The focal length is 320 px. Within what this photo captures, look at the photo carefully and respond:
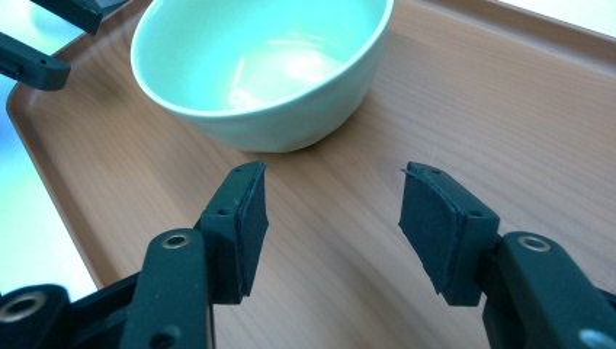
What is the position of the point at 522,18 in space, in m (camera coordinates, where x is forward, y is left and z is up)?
(0.180, -0.124, 0.090)

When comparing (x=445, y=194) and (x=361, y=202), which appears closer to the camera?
(x=445, y=194)

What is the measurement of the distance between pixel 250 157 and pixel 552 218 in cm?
15.0

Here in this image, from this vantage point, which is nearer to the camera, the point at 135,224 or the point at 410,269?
the point at 410,269

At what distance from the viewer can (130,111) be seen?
0.730 feet

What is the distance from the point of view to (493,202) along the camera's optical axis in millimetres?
144

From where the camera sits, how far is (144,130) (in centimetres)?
21.1

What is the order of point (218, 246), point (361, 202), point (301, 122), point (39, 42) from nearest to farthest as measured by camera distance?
1. point (218, 246)
2. point (301, 122)
3. point (361, 202)
4. point (39, 42)

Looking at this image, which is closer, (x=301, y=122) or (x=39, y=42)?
(x=301, y=122)

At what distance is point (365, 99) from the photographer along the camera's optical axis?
18.5 cm

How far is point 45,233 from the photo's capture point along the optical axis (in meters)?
0.190

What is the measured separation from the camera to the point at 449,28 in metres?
0.198

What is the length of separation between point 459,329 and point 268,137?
0.109 metres

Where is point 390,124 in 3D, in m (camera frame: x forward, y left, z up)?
(0.175, -0.046, 0.028)

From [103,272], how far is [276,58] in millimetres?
157

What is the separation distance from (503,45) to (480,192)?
0.098 meters

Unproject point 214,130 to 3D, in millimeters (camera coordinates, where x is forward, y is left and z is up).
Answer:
(127, 38, 18)

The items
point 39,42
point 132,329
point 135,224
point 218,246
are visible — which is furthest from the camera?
point 39,42

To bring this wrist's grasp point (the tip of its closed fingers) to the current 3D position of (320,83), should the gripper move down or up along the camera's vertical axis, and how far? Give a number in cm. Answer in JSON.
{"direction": "up", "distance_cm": 3.8}

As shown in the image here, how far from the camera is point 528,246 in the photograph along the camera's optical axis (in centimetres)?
6.7

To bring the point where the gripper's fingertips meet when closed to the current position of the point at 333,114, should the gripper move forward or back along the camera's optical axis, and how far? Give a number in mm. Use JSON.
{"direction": "forward", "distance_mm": 22}

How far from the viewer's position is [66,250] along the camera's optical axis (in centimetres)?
18.1

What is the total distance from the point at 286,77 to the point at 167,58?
0.223 feet

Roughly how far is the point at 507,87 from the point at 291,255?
0.479ft

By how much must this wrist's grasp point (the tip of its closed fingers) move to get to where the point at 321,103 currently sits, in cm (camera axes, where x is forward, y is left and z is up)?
(0.8, 0.3, 3.3)

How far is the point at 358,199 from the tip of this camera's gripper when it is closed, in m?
0.049

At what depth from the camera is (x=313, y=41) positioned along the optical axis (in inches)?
7.71
